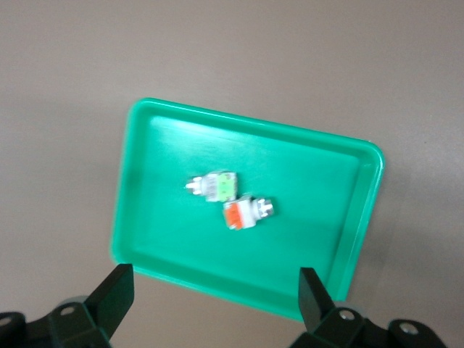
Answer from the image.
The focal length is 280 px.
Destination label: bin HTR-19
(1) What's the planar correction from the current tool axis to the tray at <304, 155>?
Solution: Right by 102 millimeters, up by 72 millimeters.
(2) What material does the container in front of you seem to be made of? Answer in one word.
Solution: Plastic
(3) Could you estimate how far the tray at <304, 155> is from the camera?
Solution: ~371 millimeters.
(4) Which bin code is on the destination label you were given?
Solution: Bin HTR-19
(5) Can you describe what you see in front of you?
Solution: I see a green rectangular tray with rounded corners resting at a slight angle on a plain greyish-brown surface. Two small whitish objects, one with a green patch and one with an orange patch, lie close together inside it. Two black gripper fingers show at the bottom of the view.
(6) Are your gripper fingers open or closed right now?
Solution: My gripper is open, with a wide gap between the two fingers.
